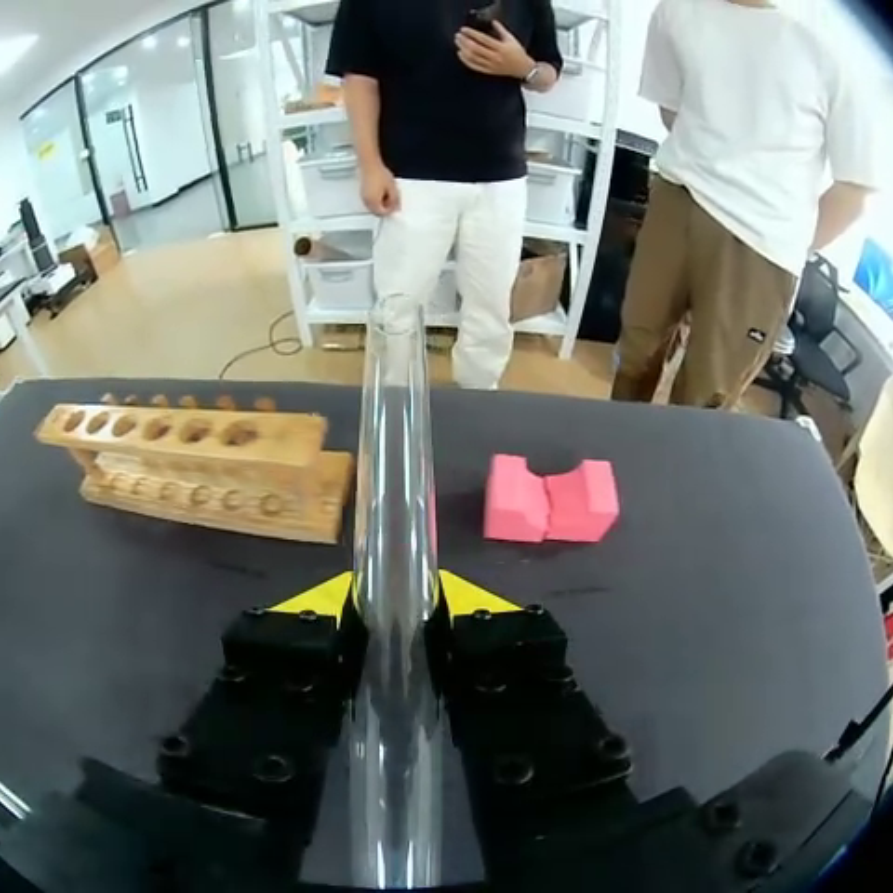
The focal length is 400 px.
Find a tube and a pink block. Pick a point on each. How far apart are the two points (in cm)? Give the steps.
Tube: pixel (397, 743), depth ≈ 7.6 cm
Pink block: pixel (516, 493), depth ≈ 22.8 cm
Offset across the image ≈ 7.9 cm
Depth offset = 22.8 - 7.6 = 15.2 cm
Distance = √(offset across the image² + depth offset²) = √(7.9² + 15.2²) = 17.1 cm
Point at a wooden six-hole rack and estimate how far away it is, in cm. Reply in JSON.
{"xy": [255, 454], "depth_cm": 18.7}
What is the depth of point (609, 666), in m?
0.184
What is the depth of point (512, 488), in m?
0.231
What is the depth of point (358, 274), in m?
1.429
